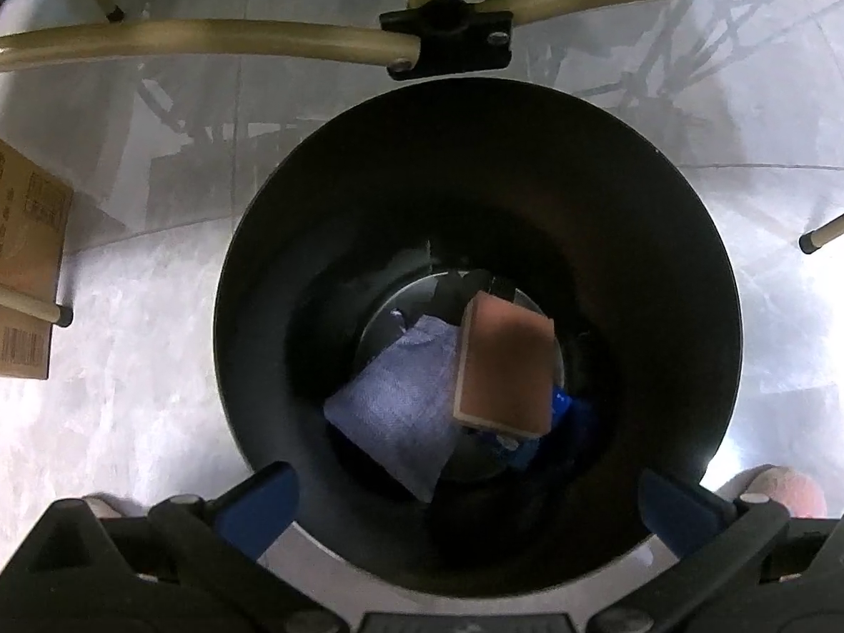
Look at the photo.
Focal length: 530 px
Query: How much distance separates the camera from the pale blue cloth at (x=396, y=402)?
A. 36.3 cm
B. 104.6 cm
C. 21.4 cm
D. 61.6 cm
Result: A
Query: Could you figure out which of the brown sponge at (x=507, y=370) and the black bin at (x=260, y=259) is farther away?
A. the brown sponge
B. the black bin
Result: A
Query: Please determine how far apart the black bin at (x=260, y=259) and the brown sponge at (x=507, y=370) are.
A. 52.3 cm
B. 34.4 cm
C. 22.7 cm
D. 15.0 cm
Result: C
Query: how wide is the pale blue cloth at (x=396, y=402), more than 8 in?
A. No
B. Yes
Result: A
